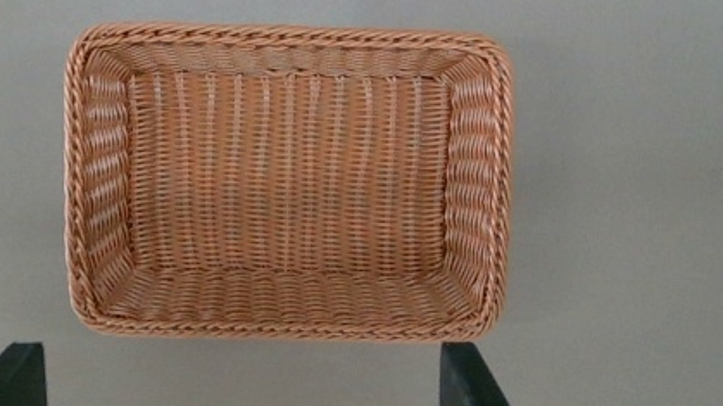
> How far is it, along the gripper's heading, from the fingertips to the brown basket located at (275, 182)? I need it in m.
0.404 m
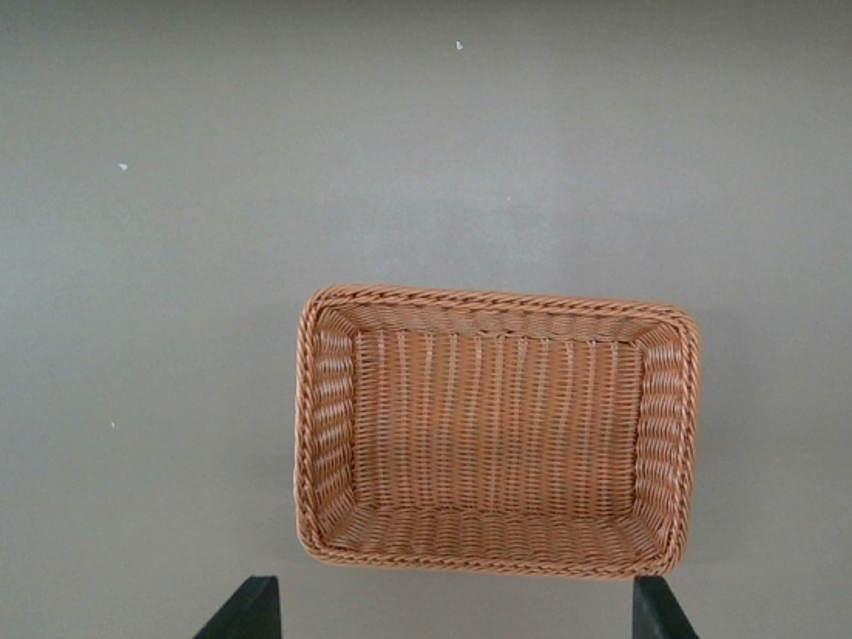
> How far is it, along the gripper's heading, from the fingertips to the brown basket located at (499, 432)? I need it in m.
0.402 m
